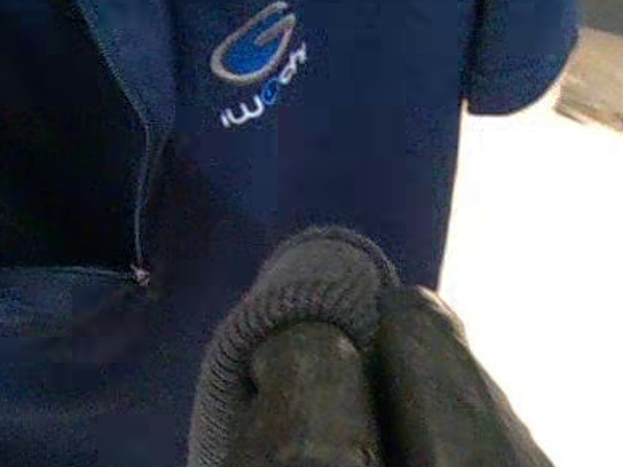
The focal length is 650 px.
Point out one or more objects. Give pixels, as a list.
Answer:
- navy shirt [349,79]

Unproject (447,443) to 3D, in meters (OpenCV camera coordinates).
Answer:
(0.012, 0.019, 0.060)

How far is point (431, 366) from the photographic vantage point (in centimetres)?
6.7

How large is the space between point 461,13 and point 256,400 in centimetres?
25.2

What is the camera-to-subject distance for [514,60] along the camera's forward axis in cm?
31.6

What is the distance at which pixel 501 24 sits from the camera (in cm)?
30.4

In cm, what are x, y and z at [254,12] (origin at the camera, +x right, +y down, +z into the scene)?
(-2.0, -7.4, 22.3)

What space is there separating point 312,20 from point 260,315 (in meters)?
0.19

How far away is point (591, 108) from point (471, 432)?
3.443 ft

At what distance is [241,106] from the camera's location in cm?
24.5

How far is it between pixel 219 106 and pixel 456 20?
11.1cm

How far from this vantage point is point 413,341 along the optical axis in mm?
72

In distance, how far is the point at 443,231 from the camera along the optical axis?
38.5 cm

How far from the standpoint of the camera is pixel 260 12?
0.23m

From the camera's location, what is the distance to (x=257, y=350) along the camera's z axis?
7.0cm
